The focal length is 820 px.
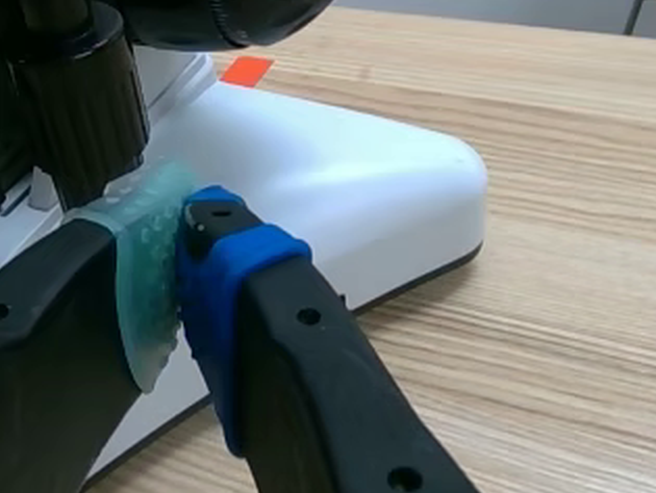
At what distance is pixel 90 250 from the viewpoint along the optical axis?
102 mm

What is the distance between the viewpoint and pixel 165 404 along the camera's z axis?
0.230 meters

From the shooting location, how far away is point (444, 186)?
0.266 metres

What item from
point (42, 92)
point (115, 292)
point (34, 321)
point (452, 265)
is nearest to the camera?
point (34, 321)

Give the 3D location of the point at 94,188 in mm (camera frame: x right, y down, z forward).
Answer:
(-52, -13, 177)

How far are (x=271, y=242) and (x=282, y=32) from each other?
0.383ft

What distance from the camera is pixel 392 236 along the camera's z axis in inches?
10.23

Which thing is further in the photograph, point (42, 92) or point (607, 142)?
point (607, 142)

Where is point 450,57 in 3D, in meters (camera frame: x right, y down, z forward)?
(0.060, -0.094, 0.406)

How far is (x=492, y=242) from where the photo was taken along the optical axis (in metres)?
0.306

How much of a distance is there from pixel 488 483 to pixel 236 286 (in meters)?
0.156

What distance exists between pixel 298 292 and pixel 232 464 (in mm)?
156

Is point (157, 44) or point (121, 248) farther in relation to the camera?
point (157, 44)

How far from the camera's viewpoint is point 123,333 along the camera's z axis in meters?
0.113

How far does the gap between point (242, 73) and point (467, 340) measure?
0.199 metres

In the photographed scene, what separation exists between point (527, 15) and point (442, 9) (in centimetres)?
13.3

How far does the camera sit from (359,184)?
0.258 m

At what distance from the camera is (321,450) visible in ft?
0.239

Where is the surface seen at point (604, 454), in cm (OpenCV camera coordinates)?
(7.7, 5.8, 24.0)

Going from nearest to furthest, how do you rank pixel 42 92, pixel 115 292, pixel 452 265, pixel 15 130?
pixel 115 292 → pixel 42 92 → pixel 15 130 → pixel 452 265

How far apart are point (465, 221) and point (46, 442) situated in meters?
0.200

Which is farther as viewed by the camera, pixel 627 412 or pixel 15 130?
pixel 627 412

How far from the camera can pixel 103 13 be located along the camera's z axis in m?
0.165
